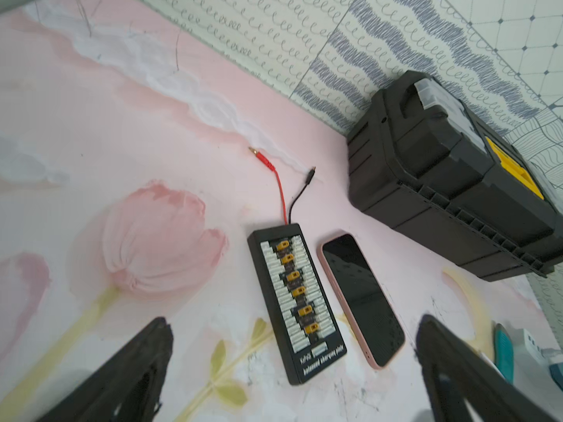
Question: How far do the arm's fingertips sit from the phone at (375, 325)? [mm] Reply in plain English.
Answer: Distance is 276 mm.

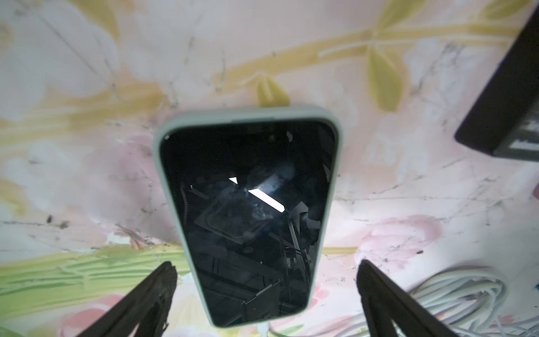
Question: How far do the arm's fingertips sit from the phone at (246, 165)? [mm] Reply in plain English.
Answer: Distance is 52 mm.

